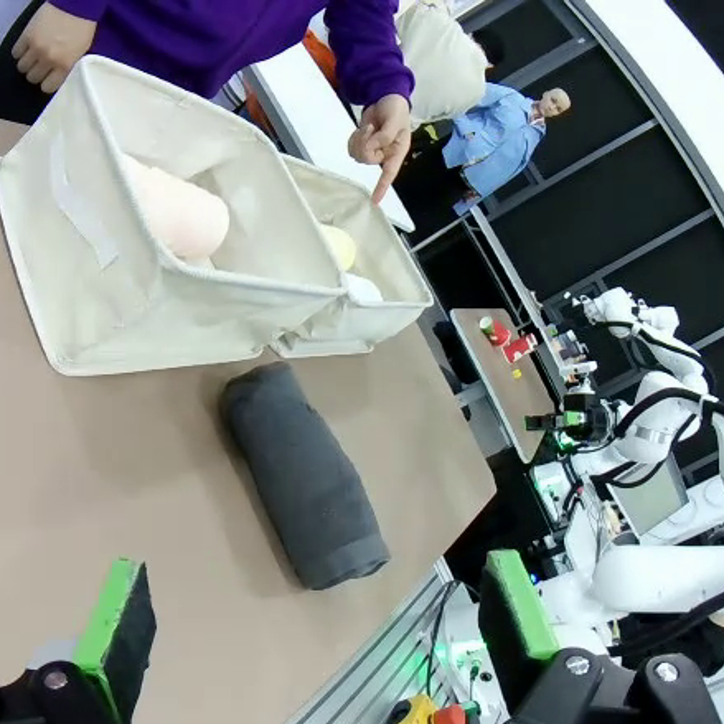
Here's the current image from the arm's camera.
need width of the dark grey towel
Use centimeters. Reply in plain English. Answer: The width across the dark grey towel works out to 8.3 cm.
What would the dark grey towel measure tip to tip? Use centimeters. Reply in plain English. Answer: A ruler laid along the dark grey towel would read about 20.0 cm.
